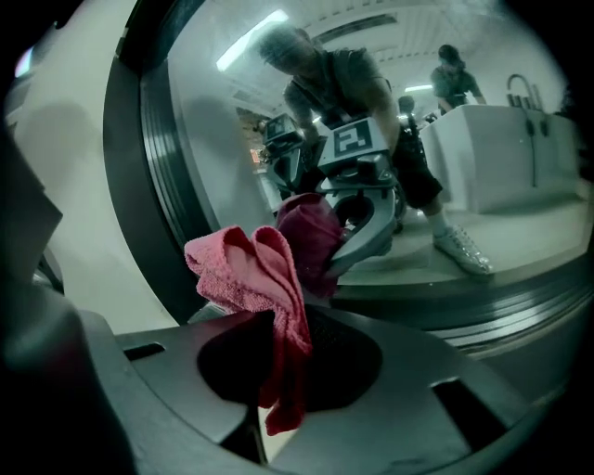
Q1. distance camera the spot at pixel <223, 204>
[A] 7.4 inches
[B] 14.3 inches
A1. [B] 14.3 inches

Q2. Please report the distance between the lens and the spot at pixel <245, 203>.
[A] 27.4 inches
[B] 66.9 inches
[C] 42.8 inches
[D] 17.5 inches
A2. [D] 17.5 inches

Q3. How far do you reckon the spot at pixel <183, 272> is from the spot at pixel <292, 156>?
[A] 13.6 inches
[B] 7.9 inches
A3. [A] 13.6 inches

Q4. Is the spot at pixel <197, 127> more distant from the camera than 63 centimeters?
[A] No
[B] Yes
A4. [A] No

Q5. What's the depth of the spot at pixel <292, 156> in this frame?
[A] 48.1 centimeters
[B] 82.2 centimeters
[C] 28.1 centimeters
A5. [C] 28.1 centimeters

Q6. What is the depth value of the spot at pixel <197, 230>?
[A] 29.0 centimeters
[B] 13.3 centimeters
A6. [A] 29.0 centimeters

